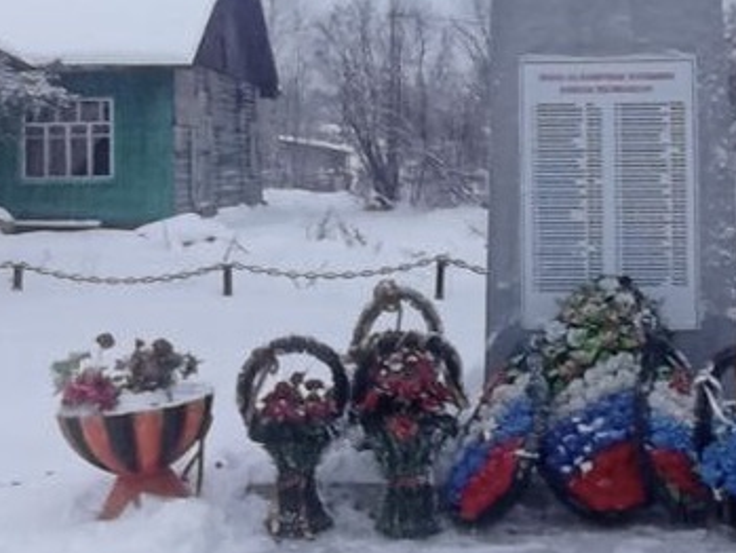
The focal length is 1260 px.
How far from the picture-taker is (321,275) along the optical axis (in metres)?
13.9

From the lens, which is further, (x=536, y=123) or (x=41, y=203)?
(x=41, y=203)

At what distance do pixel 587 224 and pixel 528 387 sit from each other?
1044 millimetres

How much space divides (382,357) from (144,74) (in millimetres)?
19138

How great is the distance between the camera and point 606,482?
5.54 meters

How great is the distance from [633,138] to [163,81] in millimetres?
18467

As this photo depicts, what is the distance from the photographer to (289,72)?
62.6m

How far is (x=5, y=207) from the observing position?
24500 millimetres

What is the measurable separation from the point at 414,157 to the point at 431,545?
2632 centimetres

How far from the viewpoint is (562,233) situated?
659cm

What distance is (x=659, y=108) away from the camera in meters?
6.44

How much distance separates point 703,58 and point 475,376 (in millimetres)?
2923

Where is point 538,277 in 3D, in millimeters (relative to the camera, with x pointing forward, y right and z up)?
(6599, 891, -11)

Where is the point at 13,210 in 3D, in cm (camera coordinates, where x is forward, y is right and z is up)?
(2456, -633, 128)

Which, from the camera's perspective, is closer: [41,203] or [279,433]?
[279,433]

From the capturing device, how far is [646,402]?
18.3 ft

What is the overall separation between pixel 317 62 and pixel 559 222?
44.5m

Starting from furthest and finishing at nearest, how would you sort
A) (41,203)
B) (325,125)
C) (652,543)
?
(325,125)
(41,203)
(652,543)

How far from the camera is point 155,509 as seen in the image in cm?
570

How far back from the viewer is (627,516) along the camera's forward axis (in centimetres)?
560

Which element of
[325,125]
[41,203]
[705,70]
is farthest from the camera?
[325,125]

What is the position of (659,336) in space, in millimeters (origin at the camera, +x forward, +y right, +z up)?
(5989, 1391, -299)
